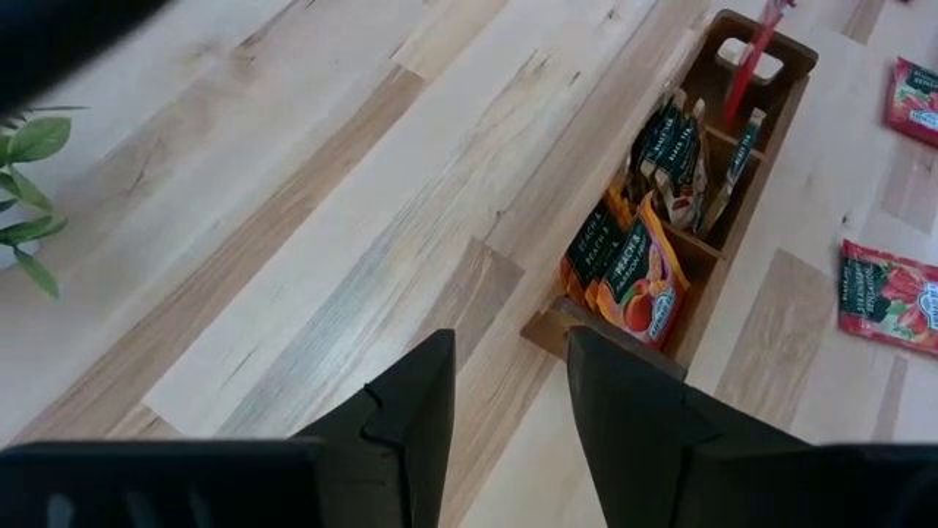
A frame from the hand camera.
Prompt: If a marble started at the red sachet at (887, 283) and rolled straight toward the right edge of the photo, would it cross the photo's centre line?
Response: No.

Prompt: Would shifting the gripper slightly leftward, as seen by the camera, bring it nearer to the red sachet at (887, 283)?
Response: No.

